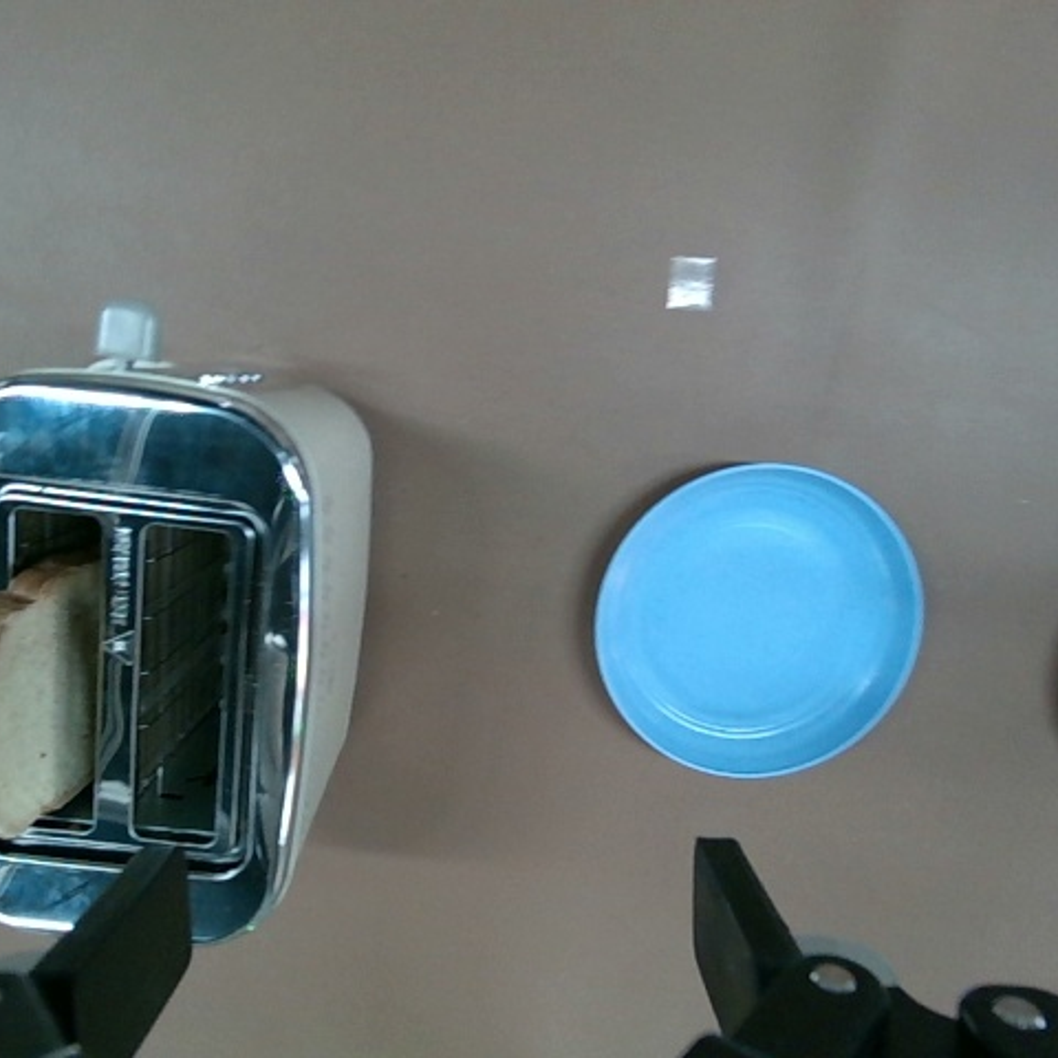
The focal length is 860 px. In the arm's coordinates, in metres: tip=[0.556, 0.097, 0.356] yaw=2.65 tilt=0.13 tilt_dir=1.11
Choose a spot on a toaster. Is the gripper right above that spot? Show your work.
Toaster: at (217, 486)
Spot straight below the gripper: (480, 514)
Error right in the image: about -0.098 m
Error up in the image: about 0.047 m
Image right, in the arm's axes = (cos(yaw), sin(yaw)) = (cos(2.65), sin(2.65)) = (-0.882, 0.472)
Image up, in the arm's axes = (-sin(yaw), cos(yaw)) = (-0.472, -0.882)
Move = error right * image right + error up * image up = -0.098 * (-0.882, 0.472) + 0.047 * (-0.472, -0.882) = (0.064, -0.088) m
Goal = tip + move = (0.556, 0.097) + (0.064, -0.088) = (0.620, 0.009) m
Length of the move = sqrt(0.064^2 + (-0.088)^2) = 0.109 m
Lined up (within 0.02 m)? 0.109 >= 0.02, so no
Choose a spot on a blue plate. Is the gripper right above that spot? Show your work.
Blue plate: at (761, 607)
Spot straight below the gripper: (480, 514)
Error right in the image: about 0.172 m
Error up in the image: about -0.062 m
Image right, in the arm's axes = (cos(yaw), sin(yaw)) = (cos(2.65), sin(2.65)) = (-0.882, 0.472)
Image up, in the arm's axes = (-sin(yaw), cos(yaw)) = (-0.472, -0.882)
Move = error right * image right + error up * image up = 0.172 * (-0.882, 0.472) + (-0.062) * (-0.472, -0.882) = (-0.122, 0.136) m
Goal = tip + move = (0.556, 0.097) + (-0.122, 0.136) = (0.434, 0.233) m
Length of the move = sqrt((-0.122)^2 + 0.136^2) = 0.183 m
Lined up (within 0.02 m)? 0.183 >= 0.02, so no
